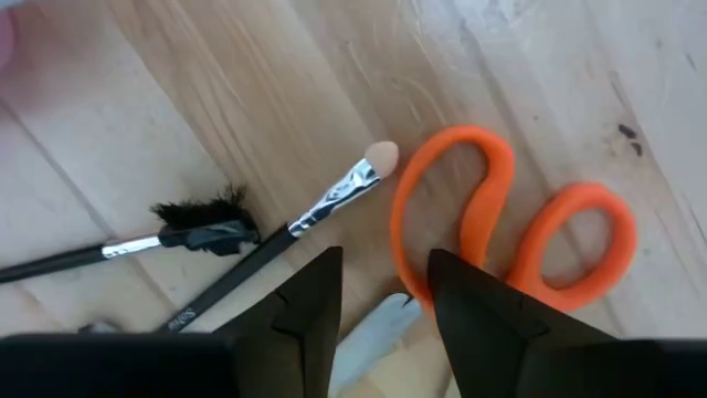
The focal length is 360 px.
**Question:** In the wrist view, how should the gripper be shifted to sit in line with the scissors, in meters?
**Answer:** 0.051 right, then 0.023 up

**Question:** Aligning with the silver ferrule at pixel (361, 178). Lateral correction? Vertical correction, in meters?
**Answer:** 0.009 left, then 0.026 up

